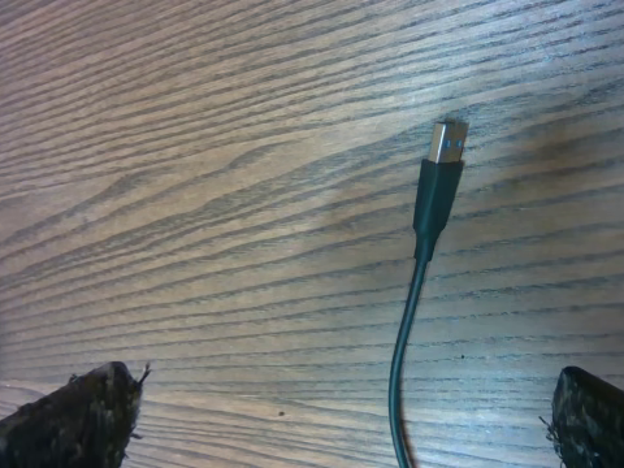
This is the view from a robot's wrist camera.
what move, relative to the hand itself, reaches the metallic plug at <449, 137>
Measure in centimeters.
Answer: right 3.1 centimetres, up 4.3 centimetres and forward 6.4 centimetres
